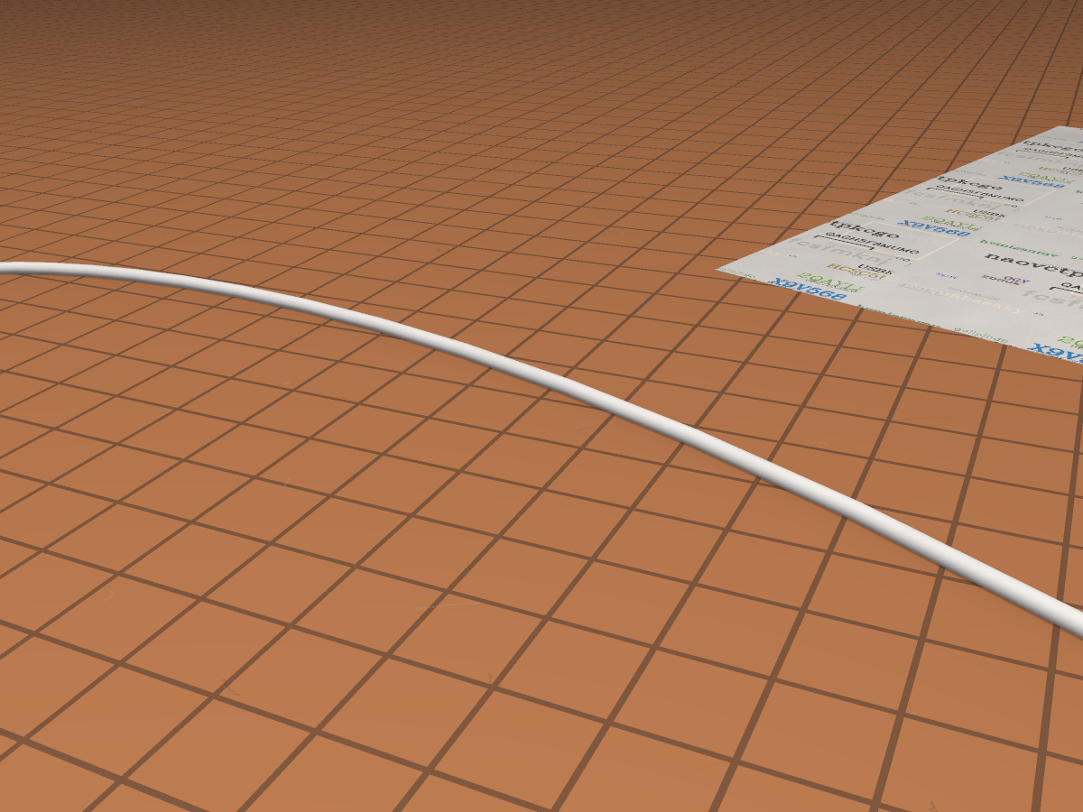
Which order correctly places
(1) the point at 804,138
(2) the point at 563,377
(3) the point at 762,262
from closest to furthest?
(2) the point at 563,377 → (3) the point at 762,262 → (1) the point at 804,138

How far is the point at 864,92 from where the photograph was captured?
67.6 centimetres

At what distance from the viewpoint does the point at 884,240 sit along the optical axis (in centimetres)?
41.5

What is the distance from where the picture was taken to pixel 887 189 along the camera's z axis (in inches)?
18.90

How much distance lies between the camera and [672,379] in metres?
0.310

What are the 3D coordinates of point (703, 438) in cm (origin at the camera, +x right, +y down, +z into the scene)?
(3.9, 0.8, 26.9)

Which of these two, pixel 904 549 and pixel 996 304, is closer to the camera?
pixel 904 549

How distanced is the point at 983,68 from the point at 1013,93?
0.295 feet

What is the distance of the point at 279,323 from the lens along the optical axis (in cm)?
35.6

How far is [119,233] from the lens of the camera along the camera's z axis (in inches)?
17.77

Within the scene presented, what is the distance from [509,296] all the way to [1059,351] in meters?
0.169

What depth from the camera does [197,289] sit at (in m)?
0.384

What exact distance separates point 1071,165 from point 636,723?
1.386ft

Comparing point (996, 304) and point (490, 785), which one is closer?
point (490, 785)

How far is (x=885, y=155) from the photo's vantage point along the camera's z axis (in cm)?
53.3

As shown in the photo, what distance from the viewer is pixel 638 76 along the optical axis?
749 mm

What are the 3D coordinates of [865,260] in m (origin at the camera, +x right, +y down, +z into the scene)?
(0.114, -0.052, 0.396)

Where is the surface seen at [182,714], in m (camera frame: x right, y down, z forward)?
(-0.061, 0.053, 0.192)

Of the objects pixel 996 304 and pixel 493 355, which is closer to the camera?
pixel 493 355

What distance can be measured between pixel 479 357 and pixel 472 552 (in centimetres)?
9.7

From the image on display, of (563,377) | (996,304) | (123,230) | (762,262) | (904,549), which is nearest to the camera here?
(904,549)

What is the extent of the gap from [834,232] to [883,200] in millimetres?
51

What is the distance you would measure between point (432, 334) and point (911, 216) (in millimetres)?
215
